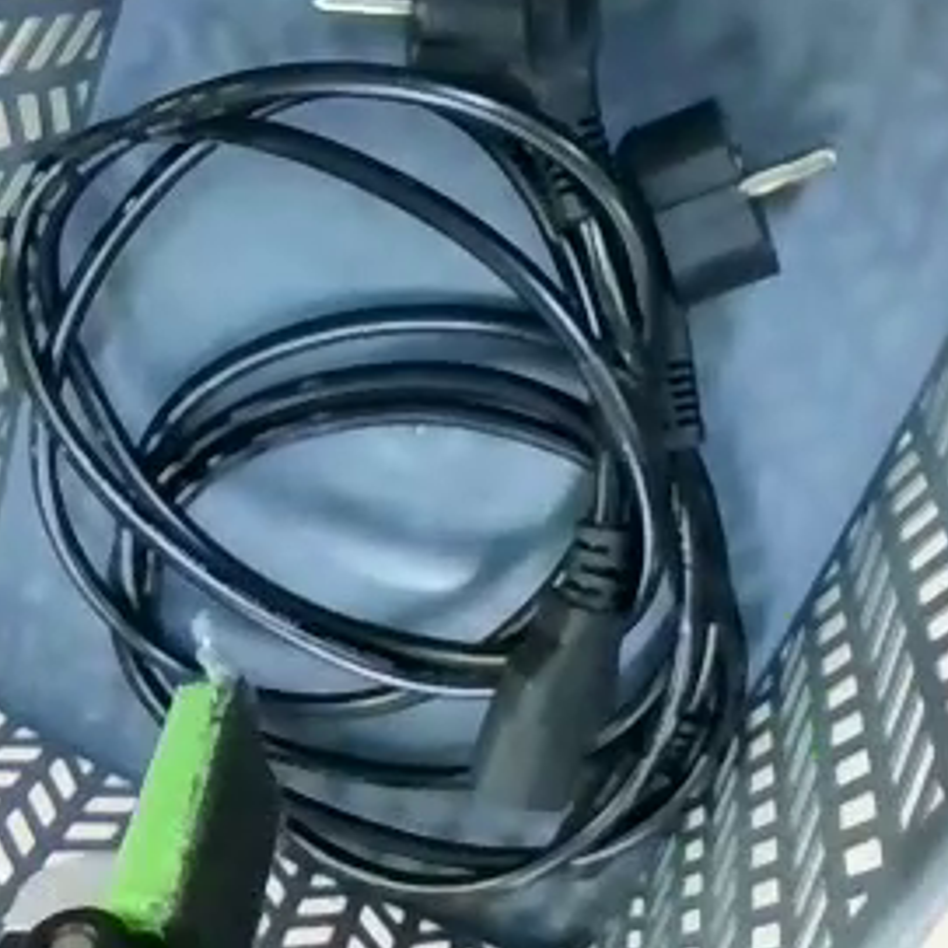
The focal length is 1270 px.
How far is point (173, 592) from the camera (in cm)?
32.9
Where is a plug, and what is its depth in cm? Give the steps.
Pixel: (680, 159)
Edge pixels: (701, 103), (775, 269)
Span in the image = √((775 − 701)² + (269 − 103)²) = 182 px
Physical span ≈ 3.5 cm
Distance from the camera = focal length × physical span / span in the image = 1270 × 3.5 / 182 = 24.4 cm
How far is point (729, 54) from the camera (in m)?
0.25
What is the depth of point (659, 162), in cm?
23.3
